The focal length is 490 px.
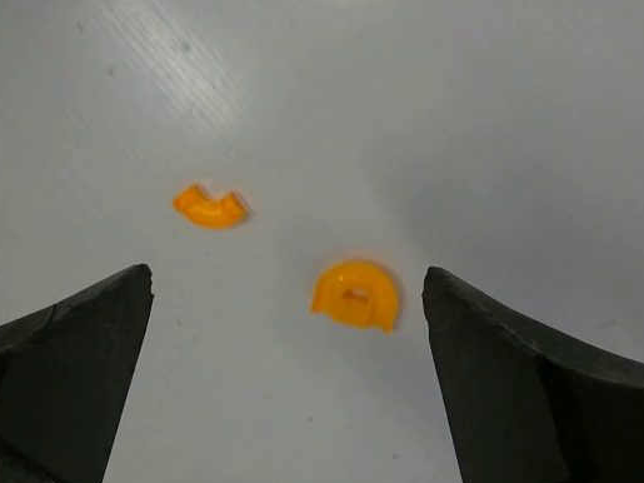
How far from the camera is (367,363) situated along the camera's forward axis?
304mm

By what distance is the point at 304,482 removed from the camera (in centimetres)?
34.4

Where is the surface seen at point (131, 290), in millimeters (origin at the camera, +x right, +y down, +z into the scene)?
(-52, 13, 133)

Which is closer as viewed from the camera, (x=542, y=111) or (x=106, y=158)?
(x=542, y=111)

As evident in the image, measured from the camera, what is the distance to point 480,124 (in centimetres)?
24.5

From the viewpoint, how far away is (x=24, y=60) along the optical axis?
273 millimetres

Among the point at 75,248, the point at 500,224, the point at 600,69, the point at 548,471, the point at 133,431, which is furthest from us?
the point at 133,431

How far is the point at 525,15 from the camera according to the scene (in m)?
0.225

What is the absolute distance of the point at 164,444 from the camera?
35.6 centimetres

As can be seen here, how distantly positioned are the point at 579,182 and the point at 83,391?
0.780ft

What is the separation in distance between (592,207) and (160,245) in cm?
24.1

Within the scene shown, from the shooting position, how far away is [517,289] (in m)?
0.272

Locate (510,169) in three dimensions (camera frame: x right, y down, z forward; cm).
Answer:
(9.6, -3.7, 25.1)

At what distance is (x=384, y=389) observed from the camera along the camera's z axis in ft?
1.011

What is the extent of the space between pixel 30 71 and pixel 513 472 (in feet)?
1.016

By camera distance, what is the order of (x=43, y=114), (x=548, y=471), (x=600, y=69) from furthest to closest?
(x=43, y=114)
(x=600, y=69)
(x=548, y=471)

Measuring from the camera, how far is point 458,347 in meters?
0.116

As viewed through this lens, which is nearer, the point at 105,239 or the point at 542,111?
the point at 542,111

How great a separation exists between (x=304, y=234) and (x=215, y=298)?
0.073m

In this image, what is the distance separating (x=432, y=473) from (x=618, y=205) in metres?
0.199

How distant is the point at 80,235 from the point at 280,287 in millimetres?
134

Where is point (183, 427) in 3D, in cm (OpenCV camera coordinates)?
(-9.8, 13.0, 34.7)
